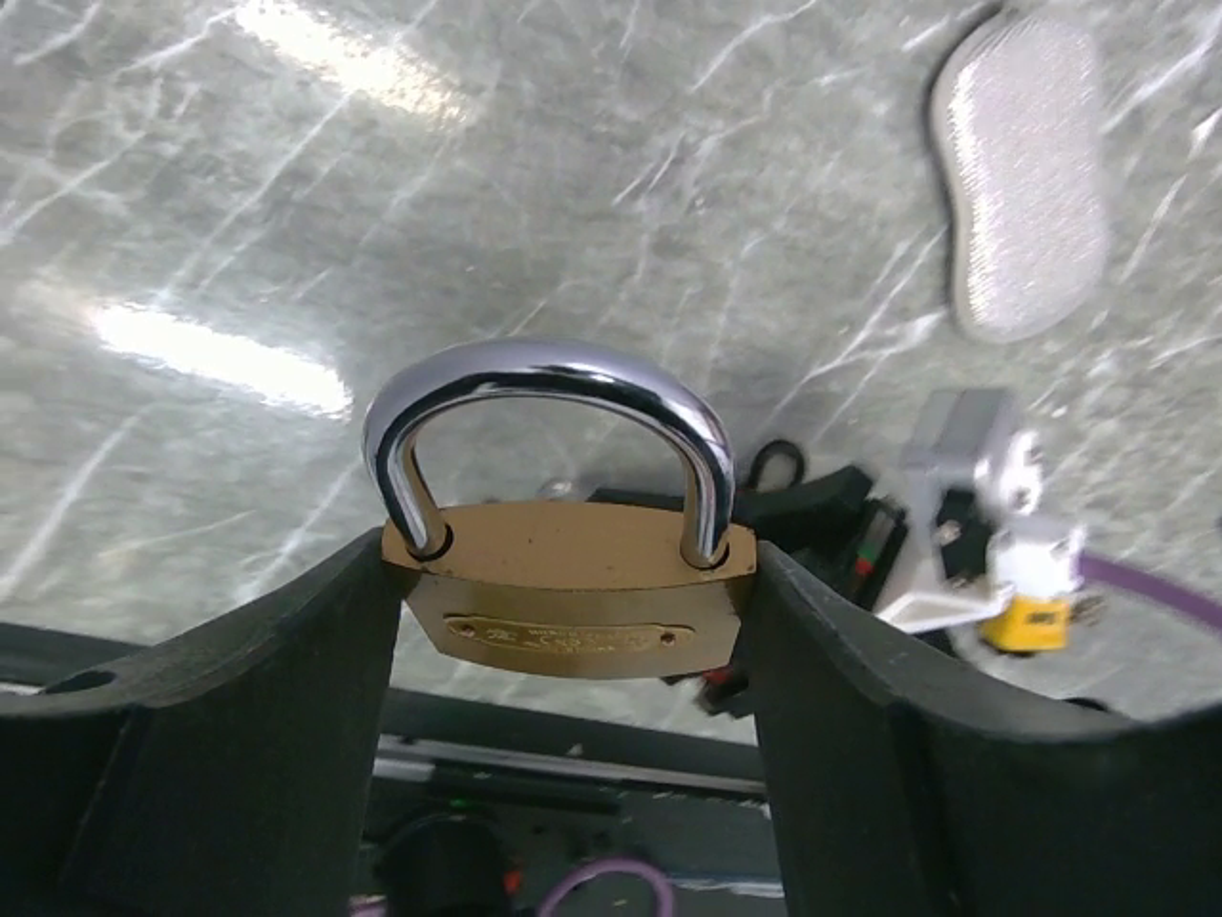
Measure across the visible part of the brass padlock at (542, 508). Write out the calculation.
Actual size ≈ 5.5 cm
Edge pixels: (388, 508), (730, 508)
Size in the image = 730 − 388 = 342 px
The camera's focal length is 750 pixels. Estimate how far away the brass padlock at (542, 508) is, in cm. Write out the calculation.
Depth = focal length × actual size ÷ size in the image = 750 × 5.5 ÷ 342 = 12.1 cm
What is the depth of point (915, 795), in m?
0.06
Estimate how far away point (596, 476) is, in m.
0.36
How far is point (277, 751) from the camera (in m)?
0.09
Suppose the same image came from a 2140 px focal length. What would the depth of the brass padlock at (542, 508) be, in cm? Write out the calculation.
Depth = focal length × actual size ÷ size in the image = 2140 × 5.5 ÷ 342 = 34.4 cm
